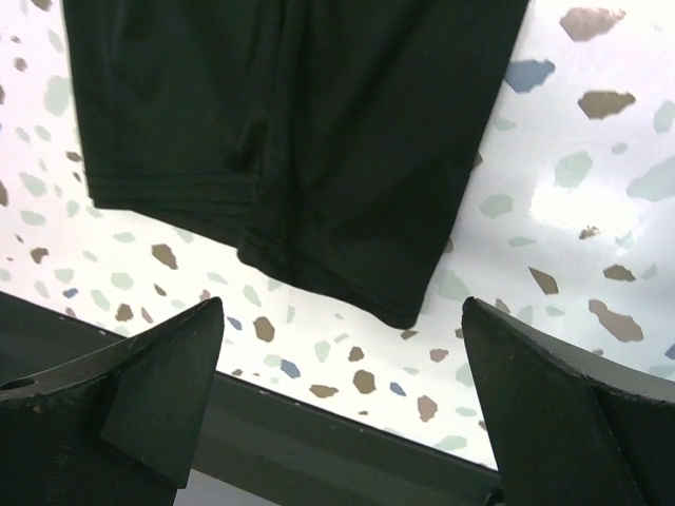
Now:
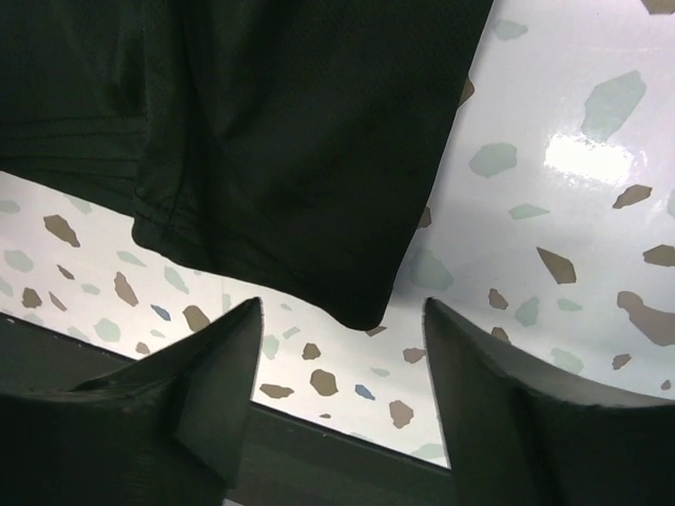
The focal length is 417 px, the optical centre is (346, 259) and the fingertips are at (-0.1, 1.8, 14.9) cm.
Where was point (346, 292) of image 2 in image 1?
[389, 302]
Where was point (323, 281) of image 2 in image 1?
[372, 293]
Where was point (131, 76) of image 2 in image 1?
[248, 147]
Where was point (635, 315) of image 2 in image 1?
[602, 318]
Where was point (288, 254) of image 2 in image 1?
[348, 273]
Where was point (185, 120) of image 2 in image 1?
[287, 177]
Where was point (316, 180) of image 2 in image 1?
[373, 219]
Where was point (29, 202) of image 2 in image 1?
[142, 234]
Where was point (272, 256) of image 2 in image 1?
[335, 274]
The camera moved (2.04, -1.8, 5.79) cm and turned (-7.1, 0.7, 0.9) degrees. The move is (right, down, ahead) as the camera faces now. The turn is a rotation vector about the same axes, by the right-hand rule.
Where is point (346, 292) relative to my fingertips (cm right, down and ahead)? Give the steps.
In image 1: (389, 302)
Lens distortion: small
Without the rotation = (389, 302) rotated by (7.1, -0.7, -0.9) degrees = (384, 250)
Parallax in y = 250 - 292 = -42 px
Pixels from centre = 250 - 259 = -9 px
Depth = (focal length × move down - pixels from centre × move ahead) / parallax = (417 × (-1.8) - (-9) × 5.79) / (-42) = (-750.6 - (-52.11)) / (-42) = -698.49 / (-42) = 16.6 cm
Right of the camera = (x - centre x) × depth / focal length = (346 - 346) × 16.6 / 417 = 0.0 cm
Down from the camera = (y - centre y) × depth / focal length = (292 - 259) × 16.6 / 417 = 1.3 cm
From the fingertips = (right, down, depth) - fingertips = (0.0, 1.3, 16.6) - (-0.1, 1.8, 14.9) = (0.1, -0.5, 1.7) cm
Between the fingers? maybe
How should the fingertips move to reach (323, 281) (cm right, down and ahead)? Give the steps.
In image 1: (372, 293)
Lens distortion: small
Without the rotation = (372, 293) rotated by (7.1, -0.7, -0.9) degrees = (367, 241)
Parallax in x = 367 - 323 = 44 px
Pixels from centre = 367 - 346 = 21 px
Depth = (focal length × move right - pixels from centre × move ahead) / parallax = (417 × 2.04 - 21 × 5.79) / 44 = (850.68 - 121.59) / 44 = 729.09 / 44 = 16.6 cm
Right of the camera = (x - centre x) × depth / focal length = (323 - 346) × 16.6 / 417 = -0.9 cm
Down from the camera = (y - centre y) × depth / focal length = (281 - 259) × 16.6 / 417 = 0.9 cm
From the fingertips = (right, down, depth) - fingertips = (-0.9, 0.9, 16.6) - (-0.1, 1.8, 14.9) = (-0.8, -0.9, 1.7) cm
Between the fingers? no
